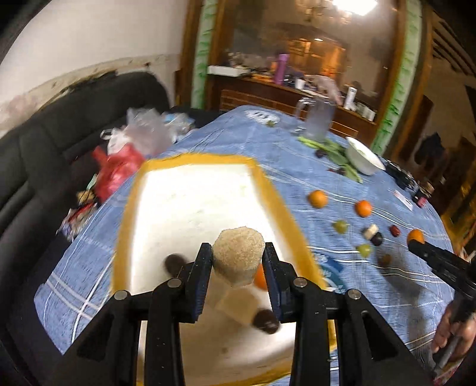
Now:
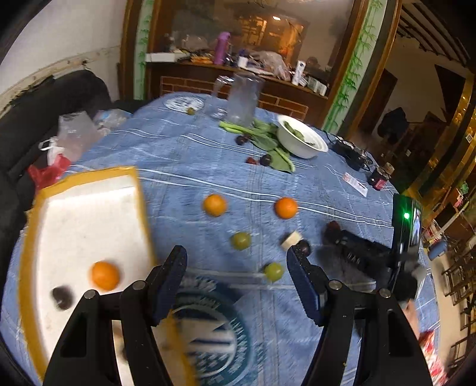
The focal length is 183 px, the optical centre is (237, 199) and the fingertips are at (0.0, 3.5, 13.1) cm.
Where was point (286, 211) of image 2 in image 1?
[364, 211]
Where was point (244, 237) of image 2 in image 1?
[343, 224]
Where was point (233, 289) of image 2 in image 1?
[338, 262]
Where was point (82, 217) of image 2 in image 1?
[195, 193]
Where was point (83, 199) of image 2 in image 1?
[195, 178]
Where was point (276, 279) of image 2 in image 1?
[367, 256]
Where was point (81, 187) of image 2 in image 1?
[196, 166]
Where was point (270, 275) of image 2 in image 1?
[362, 253]
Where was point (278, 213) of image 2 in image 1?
[358, 212]
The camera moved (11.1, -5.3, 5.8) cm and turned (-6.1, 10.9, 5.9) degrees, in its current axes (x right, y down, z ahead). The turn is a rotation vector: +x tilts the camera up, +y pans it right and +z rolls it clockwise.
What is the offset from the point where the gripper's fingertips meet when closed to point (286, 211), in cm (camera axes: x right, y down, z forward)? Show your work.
In image 1: (364, 211)
Lens distortion: too large to triangulate
Estimated depth ≈ 27.1 cm
Right of the camera = (x - centre x) * depth / focal length = (286 - 237) * 27.1 / 183 = 7.3 cm
Down from the camera = (y - centre y) * depth / focal length = (211 - 199) * 27.1 / 183 = 1.8 cm
Offset = (right, down, depth) - fingertips = (7.3, 1.8, 27.1) - (0.0, 3.5, 13.1) = (7.3, -1.7, 14.0) cm
If I closed now, would that point be between the fingertips? no
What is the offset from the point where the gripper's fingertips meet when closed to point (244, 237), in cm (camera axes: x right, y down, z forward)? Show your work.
In image 1: (343, 224)
Lens distortion: too large to triangulate
Estimated depth ≈ 22.6 cm
Right of the camera = (x - centre x) * depth / focal length = (244 - 237) * 22.6 / 183 = 0.9 cm
Down from the camera = (y - centre y) * depth / focal length = (237 - 199) * 22.6 / 183 = 4.7 cm
Offset = (right, down, depth) - fingertips = (0.9, 4.7, 22.6) - (0.0, 3.5, 13.1) = (0.9, 1.2, 9.5) cm
If I closed now, would that point be between the fingertips? no
